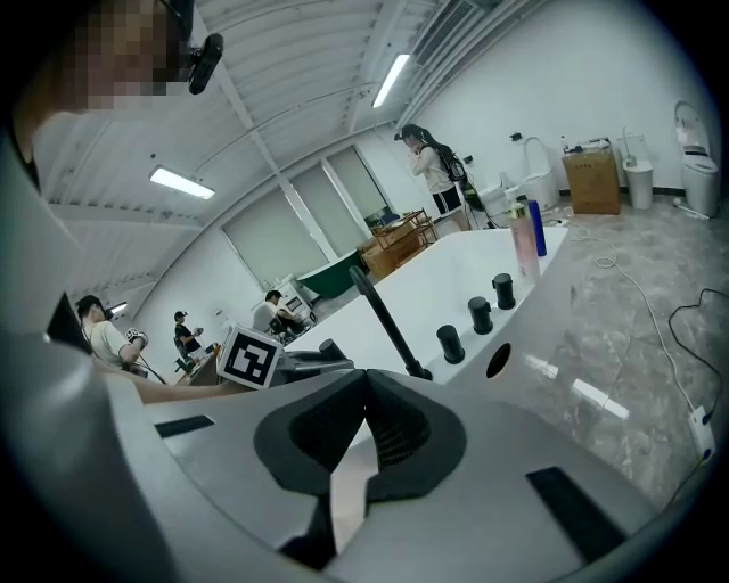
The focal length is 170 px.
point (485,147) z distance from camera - 2.2 m.
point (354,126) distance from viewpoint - 2.9 m.
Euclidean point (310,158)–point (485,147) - 3.5 m.
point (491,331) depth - 0.3 m.
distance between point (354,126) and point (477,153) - 2.5 m.
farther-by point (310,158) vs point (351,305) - 2.1 m.
